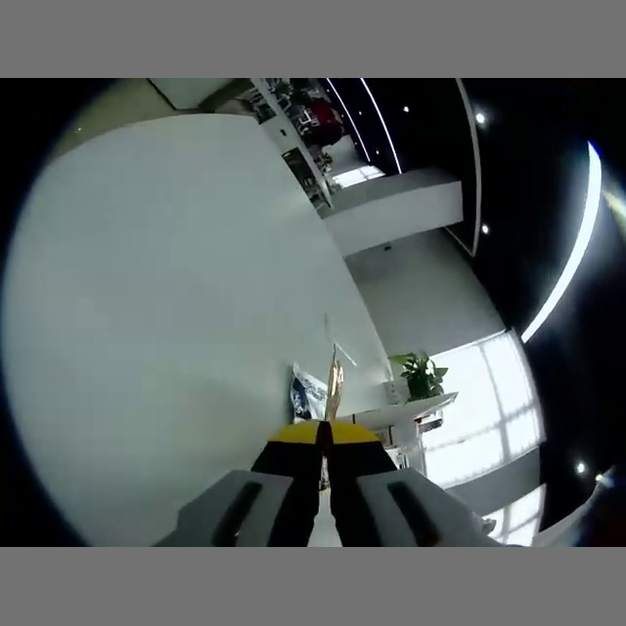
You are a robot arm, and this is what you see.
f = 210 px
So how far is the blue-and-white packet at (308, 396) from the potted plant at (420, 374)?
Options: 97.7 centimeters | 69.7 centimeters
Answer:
97.7 centimeters
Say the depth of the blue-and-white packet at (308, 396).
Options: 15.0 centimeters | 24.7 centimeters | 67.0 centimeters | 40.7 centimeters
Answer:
24.7 centimeters
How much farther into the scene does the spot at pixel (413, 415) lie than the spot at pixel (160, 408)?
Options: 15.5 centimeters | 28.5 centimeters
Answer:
15.5 centimeters
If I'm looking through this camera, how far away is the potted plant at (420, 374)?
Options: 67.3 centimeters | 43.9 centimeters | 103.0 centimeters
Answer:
103.0 centimeters
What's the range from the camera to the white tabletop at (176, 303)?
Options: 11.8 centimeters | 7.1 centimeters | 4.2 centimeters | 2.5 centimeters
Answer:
11.8 centimeters
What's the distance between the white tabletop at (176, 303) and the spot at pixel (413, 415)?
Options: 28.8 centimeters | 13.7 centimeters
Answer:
28.8 centimeters
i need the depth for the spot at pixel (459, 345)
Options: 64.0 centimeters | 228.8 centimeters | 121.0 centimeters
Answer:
228.8 centimeters
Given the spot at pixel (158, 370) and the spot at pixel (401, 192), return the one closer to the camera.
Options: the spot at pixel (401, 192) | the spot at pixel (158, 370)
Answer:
the spot at pixel (158, 370)
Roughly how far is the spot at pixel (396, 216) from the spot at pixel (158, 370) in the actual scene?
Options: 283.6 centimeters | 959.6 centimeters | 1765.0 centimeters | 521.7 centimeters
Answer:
283.6 centimeters
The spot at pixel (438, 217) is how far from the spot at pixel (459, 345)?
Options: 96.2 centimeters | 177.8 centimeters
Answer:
177.8 centimeters
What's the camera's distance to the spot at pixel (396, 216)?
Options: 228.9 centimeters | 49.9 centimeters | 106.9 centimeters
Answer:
228.9 centimeters
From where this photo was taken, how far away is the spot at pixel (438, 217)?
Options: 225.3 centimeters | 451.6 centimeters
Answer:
225.3 centimeters
